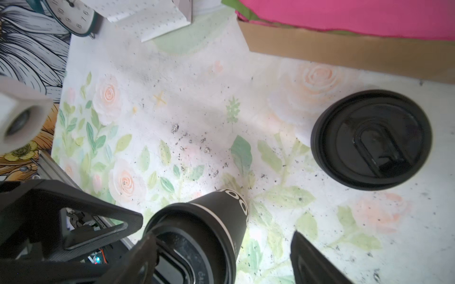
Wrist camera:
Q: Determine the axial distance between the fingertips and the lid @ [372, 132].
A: 7.2 cm
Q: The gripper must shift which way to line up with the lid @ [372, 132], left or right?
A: right
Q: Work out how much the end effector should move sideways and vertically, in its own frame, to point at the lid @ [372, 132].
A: 13.2 cm to the right / 3.6 cm up
